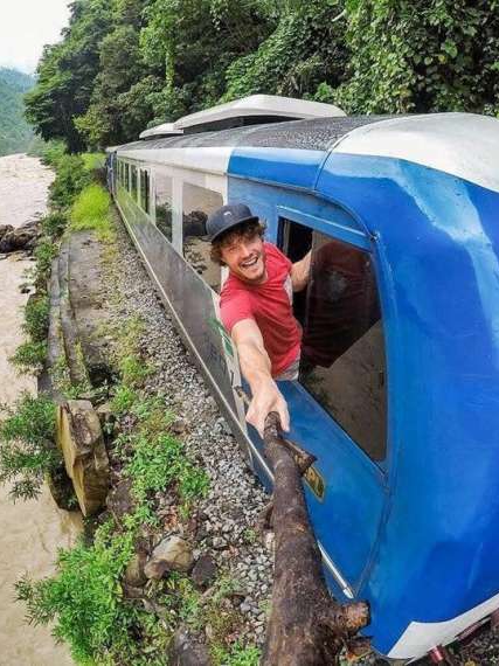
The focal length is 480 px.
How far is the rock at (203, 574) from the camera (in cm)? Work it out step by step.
Edges: (204, 554), (204, 590)
Physical size ≈ 24.5 cm
Size in the image = 590 - 554 = 36 px
Distance from the camera = focal length × physical size / size in the image = 480 × 24.5 / 36 = 326.7 cm
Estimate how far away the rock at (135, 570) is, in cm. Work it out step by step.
Edges: (136, 552), (136, 587)
Physical size ≈ 25.6 cm
Size in the image = 587 - 552 = 35 px
Distance from the camera = focal length × physical size / size in the image = 480 × 25.6 / 35 = 351.1 cm
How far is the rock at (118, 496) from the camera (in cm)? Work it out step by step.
Edges: (120, 480), (120, 518)
Physical size ≈ 32.4 cm
Size in the image = 518 - 480 = 38 px
Distance from the camera = focal length × physical size / size in the image = 480 × 32.4 / 38 = 409.3 cm
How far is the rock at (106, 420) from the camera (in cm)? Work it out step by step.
Edges: (102, 404), (112, 433)
Physical size ≈ 32.3 cm
Size in the image = √((112 - 102)² + (433 - 404)²) = 31 px
Distance from the camera = focal length × physical size / size in the image = 480 × 32.3 / 31 = 500.1 cm
